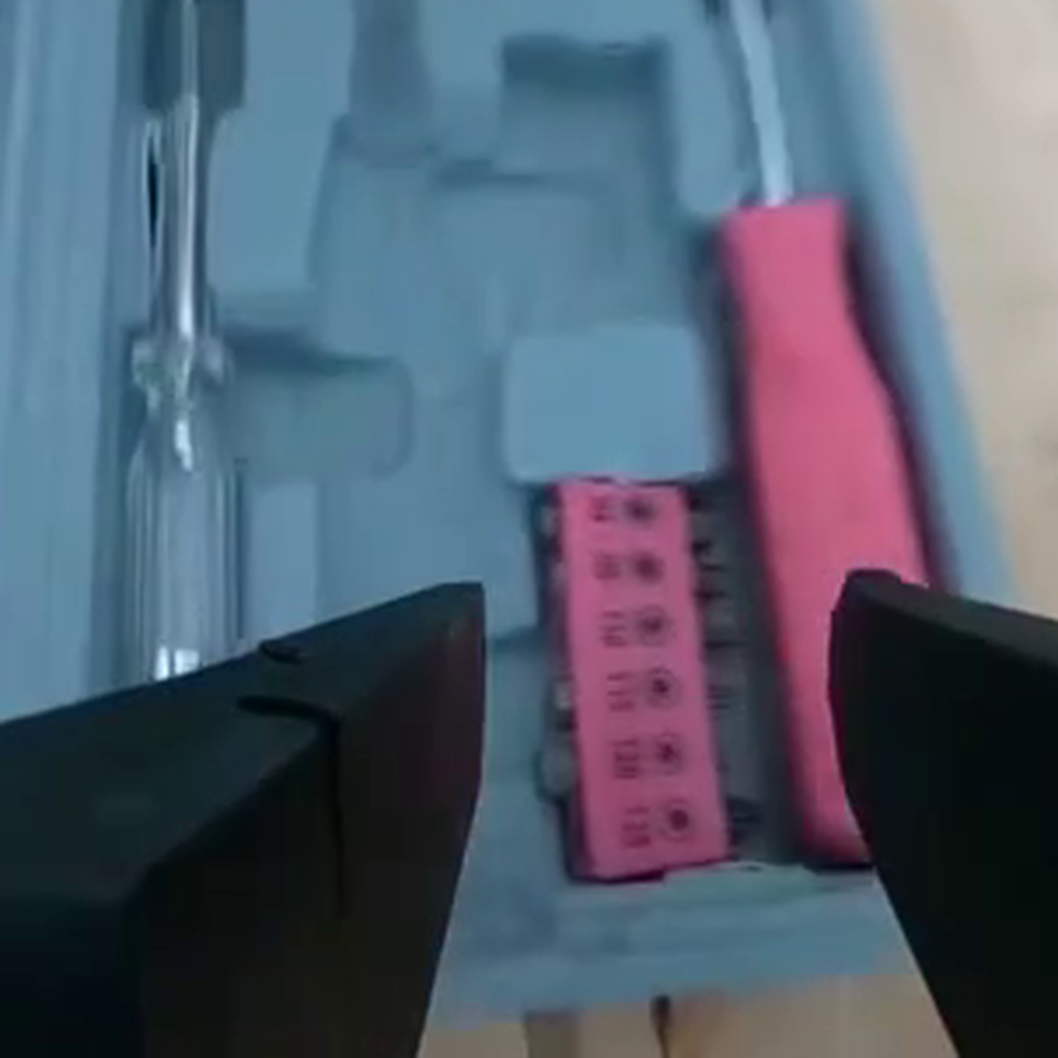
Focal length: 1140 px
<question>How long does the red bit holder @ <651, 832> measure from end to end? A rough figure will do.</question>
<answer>Around 0.05 m</answer>
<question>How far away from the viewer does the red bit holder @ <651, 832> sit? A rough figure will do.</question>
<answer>Around 0.14 m</answer>
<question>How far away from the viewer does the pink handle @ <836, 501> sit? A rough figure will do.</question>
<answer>Around 0.15 m</answer>
